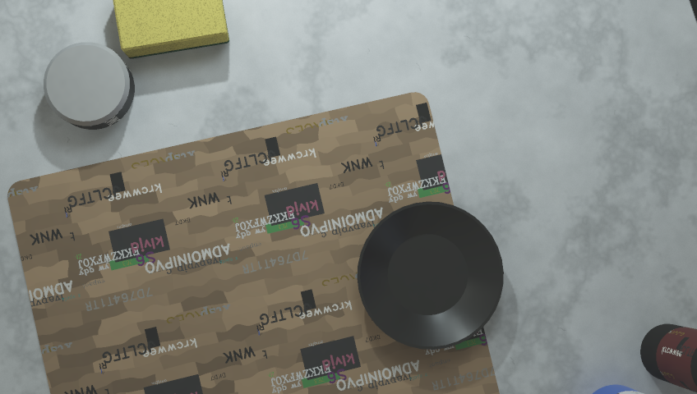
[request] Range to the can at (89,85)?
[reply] ~85cm
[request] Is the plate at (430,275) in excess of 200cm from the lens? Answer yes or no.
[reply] no
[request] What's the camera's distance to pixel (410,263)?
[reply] ~88cm
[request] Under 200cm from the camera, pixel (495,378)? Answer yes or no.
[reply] yes
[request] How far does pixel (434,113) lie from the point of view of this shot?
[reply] ~90cm
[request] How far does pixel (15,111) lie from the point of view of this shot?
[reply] ~87cm
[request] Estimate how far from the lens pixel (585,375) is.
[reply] ~89cm
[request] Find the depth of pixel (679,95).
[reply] ~92cm
